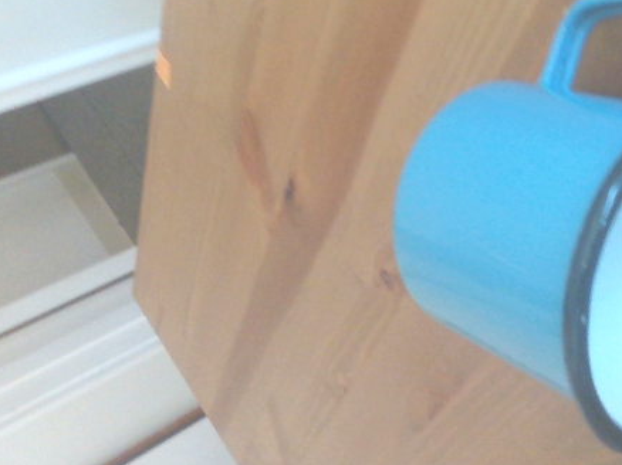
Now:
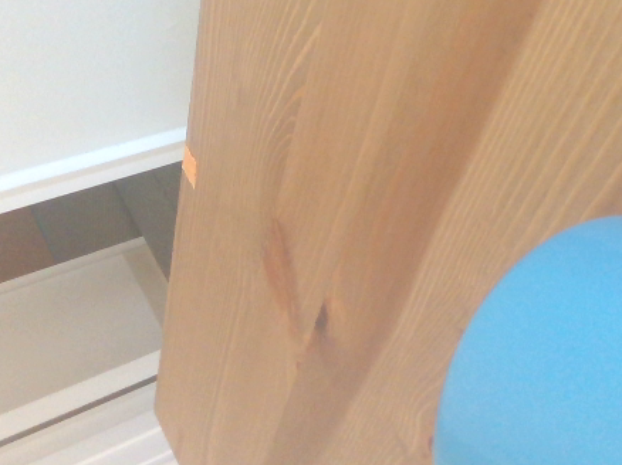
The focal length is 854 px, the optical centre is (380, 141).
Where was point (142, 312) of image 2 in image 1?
[81, 226]
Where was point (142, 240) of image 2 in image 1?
[73, 156]
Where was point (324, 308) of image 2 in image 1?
[291, 180]
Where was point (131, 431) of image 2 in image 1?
[88, 331]
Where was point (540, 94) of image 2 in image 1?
[449, 0]
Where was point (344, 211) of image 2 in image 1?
[304, 99]
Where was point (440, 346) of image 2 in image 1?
[384, 193]
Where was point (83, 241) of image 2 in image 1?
[13, 161]
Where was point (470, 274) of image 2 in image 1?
[405, 136]
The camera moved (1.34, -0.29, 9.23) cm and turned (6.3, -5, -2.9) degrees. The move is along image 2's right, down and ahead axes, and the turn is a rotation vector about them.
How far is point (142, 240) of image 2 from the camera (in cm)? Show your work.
In image 1: (73, 156)
Lens distortion: small
Without the rotation = (73, 156) rotated by (-6.3, 5, 2.9) degrees = (150, 235)
Parallax in x = 150 - 142 = 8 px, too small to triangulate
Depth ≈ 314.3 cm
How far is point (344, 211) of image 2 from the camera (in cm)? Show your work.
In image 1: (304, 99)
Lens distortion: small
Without the rotation = (304, 99) rotated by (-6.3, 5, 2.9) degrees = (379, 191)
Parallax in x = 379 - 344 = 35 px
Pixels from centre = 379 - 380 = -1 px
Depth = (focal length · move right - pixels from centre · move ahead) / parallax = (854 · 1.34 - (-1) · 9.23) / 35 = (1144.36 - (-9.23)) / 35 = 1153.59 / 35 = 33.0 cm
